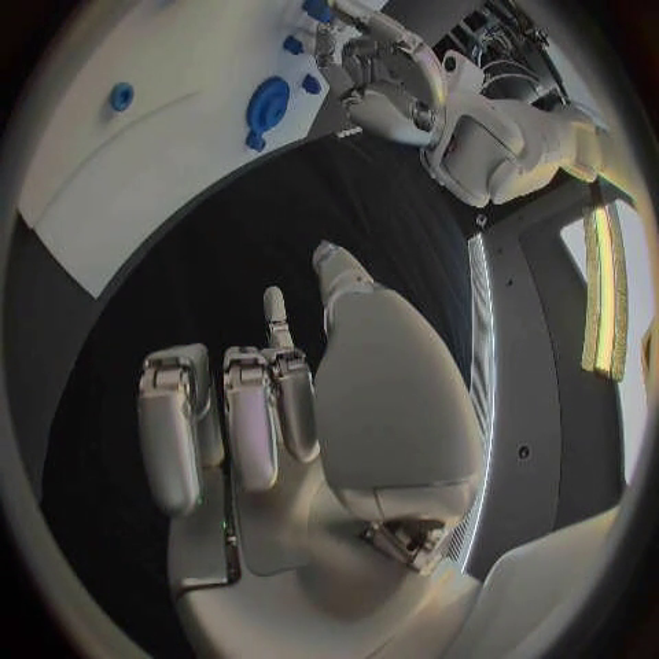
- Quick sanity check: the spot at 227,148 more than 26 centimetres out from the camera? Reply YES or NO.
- NO
